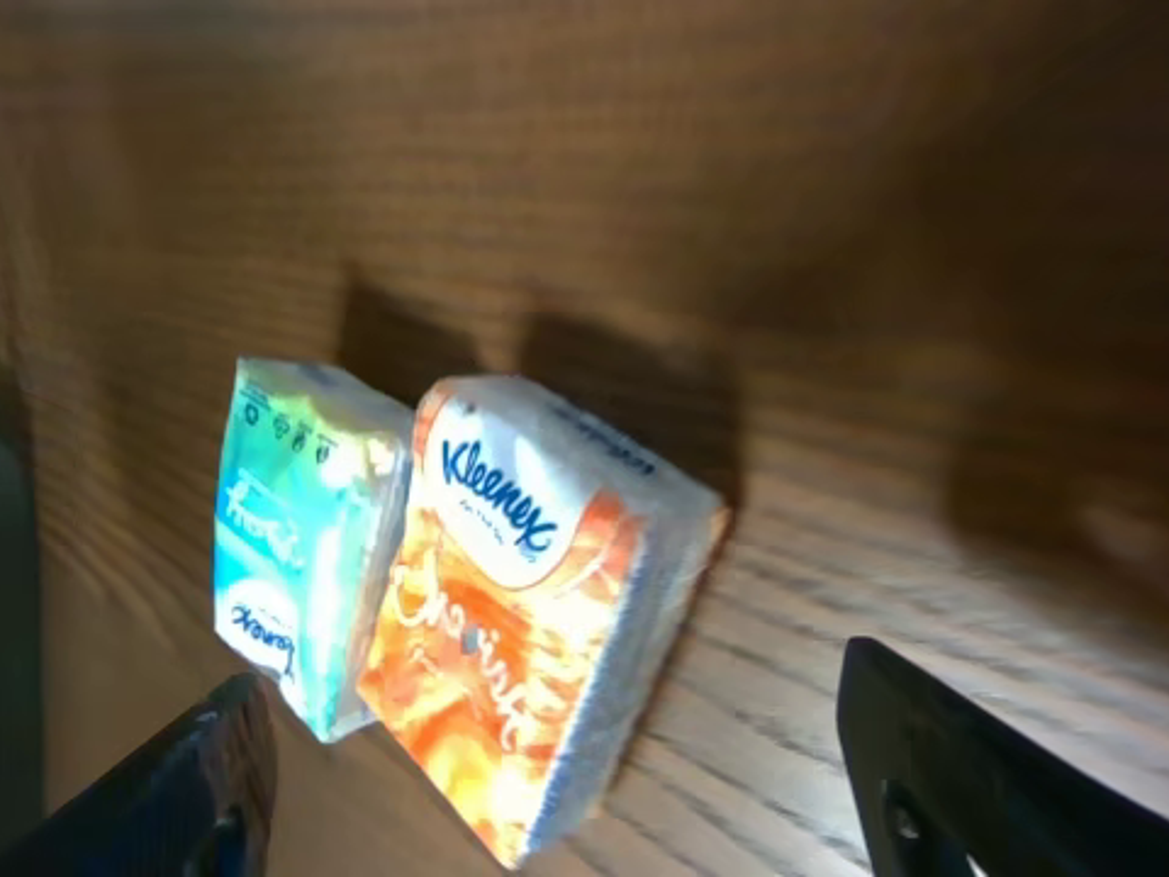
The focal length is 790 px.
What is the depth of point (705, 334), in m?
0.138
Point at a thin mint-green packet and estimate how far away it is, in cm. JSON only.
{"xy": [315, 449], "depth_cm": 16.2}
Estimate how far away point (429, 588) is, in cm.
14.8
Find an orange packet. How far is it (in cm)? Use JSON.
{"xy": [566, 527], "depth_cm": 12.4}
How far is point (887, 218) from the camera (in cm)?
11.7
